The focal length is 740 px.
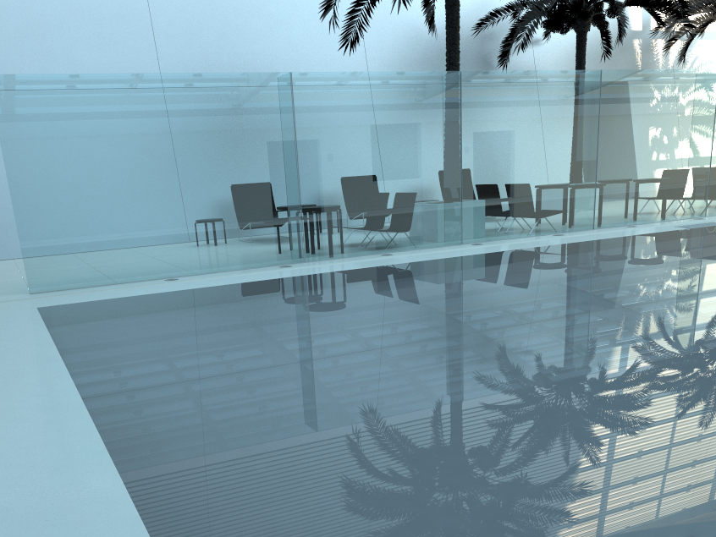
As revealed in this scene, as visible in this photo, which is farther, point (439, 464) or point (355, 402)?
point (355, 402)

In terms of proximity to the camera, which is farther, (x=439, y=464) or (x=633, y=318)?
(x=633, y=318)

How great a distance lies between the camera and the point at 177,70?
17.1m

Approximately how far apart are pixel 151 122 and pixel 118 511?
8.05 m

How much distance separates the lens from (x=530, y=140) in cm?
1309

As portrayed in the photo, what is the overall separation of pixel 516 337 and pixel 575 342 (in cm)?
47

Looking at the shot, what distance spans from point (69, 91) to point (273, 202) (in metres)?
3.01

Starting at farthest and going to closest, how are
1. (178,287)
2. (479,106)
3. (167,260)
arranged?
(479,106) > (167,260) > (178,287)

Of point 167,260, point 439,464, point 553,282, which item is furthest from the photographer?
point 167,260

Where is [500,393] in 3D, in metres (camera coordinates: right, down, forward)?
(0.87, 0.75, 4.45)

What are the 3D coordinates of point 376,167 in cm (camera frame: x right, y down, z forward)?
(27, -150, 1186)

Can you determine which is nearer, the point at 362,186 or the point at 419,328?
the point at 419,328

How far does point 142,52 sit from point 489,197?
853 centimetres

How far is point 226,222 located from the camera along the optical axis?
10.9m

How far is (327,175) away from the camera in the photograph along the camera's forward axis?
37.8ft

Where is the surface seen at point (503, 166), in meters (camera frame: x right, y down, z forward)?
(2.40, -1.64, 12.90)

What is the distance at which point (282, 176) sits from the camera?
1119 cm

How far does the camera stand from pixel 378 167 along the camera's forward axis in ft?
39.0

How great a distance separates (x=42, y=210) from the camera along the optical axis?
977 cm

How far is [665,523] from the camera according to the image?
2692 millimetres

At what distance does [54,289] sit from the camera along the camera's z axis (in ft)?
32.4

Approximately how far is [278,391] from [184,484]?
1506 mm

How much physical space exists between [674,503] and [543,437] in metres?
0.88
